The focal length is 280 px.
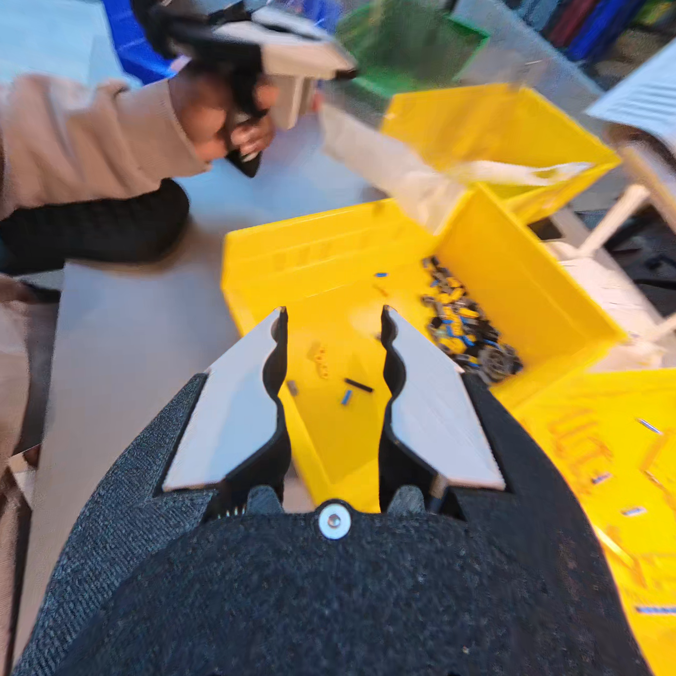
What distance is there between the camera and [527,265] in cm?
29.6

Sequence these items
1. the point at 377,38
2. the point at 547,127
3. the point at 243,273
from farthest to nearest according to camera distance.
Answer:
the point at 377,38 → the point at 547,127 → the point at 243,273

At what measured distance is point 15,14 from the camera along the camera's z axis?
162.2 cm

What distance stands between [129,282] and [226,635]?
33.6 cm

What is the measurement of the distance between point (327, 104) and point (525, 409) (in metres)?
0.279

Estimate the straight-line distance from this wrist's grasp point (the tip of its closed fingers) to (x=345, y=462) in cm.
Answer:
16.0

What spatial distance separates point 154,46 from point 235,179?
0.487ft

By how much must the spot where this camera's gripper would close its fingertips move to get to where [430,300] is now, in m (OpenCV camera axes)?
(0.112, -0.031, 0.190)

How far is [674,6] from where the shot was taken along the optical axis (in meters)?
2.905

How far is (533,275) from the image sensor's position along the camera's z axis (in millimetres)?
294

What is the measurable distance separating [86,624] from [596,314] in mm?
355

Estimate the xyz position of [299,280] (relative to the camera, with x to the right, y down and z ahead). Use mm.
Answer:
(-40, -60, 292)

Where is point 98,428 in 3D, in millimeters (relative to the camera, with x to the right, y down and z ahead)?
(-194, 73, 229)

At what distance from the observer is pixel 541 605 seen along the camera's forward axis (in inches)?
1.66

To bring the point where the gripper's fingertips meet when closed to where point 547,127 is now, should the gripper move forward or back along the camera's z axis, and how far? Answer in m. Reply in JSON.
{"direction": "forward", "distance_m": 0.310}

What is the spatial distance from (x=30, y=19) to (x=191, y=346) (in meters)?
2.804

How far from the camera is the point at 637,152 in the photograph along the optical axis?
28.1 centimetres

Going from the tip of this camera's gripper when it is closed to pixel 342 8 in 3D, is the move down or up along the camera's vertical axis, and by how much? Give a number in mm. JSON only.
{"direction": "up", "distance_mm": 545}

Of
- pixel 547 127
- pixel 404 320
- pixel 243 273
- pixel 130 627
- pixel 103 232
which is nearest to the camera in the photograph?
pixel 130 627

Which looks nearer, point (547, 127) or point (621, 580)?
point (621, 580)

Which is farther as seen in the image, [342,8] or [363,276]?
[342,8]

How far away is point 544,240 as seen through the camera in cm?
46.2

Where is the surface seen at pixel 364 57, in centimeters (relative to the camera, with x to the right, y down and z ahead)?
(5.1, -53.4, 53.9)

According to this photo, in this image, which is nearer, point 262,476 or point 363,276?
point 262,476

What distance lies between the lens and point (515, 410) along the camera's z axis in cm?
19.6

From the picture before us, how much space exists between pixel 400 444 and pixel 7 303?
0.356m

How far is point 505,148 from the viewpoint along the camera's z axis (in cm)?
51.8
